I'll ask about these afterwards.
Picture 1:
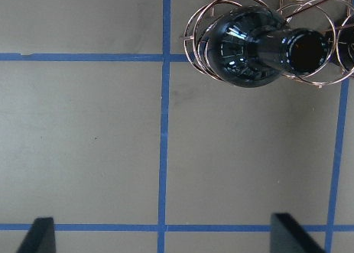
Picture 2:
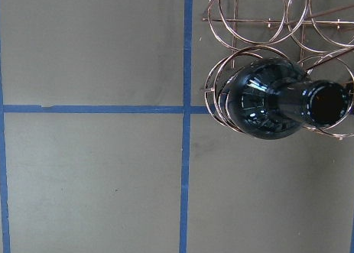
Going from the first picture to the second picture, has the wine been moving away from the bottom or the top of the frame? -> the top
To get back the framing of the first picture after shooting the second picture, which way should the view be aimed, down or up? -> down
